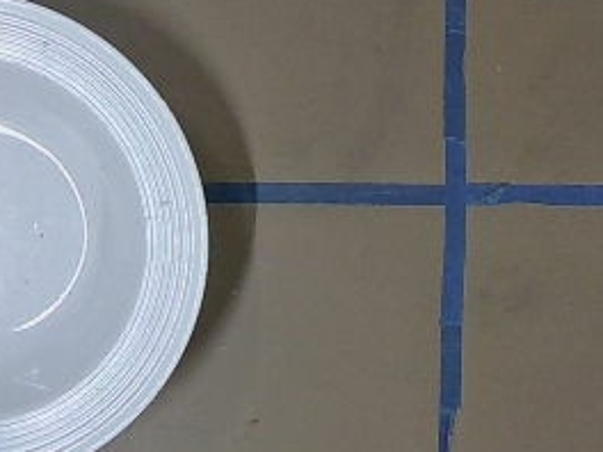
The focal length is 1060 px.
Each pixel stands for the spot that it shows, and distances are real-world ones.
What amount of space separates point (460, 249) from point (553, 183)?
0.06 metres

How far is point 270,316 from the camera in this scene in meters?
0.52

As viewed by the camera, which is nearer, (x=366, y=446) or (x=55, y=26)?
(x=55, y=26)

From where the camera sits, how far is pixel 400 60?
49.5 cm

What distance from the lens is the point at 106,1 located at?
1.651ft

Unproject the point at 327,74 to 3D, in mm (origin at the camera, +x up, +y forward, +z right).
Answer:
(72, 499, 12)

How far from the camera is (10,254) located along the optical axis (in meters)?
0.52

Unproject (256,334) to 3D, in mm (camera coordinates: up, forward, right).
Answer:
(-51, 519, -21)

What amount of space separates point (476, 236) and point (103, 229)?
175 millimetres

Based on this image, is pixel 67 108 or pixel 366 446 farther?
pixel 366 446

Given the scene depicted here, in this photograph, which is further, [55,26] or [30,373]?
[30,373]

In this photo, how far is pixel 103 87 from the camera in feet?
1.57

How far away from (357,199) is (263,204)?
45 mm

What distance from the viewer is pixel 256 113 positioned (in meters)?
0.51

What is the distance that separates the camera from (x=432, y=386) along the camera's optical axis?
515mm

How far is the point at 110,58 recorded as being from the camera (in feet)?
1.55

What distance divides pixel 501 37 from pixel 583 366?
0.531 ft

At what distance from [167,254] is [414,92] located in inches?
5.35

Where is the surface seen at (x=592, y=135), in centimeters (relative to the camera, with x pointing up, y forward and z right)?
(4.2, 49.2, 13.7)

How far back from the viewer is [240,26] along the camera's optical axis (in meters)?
0.50

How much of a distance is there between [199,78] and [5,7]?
92 millimetres
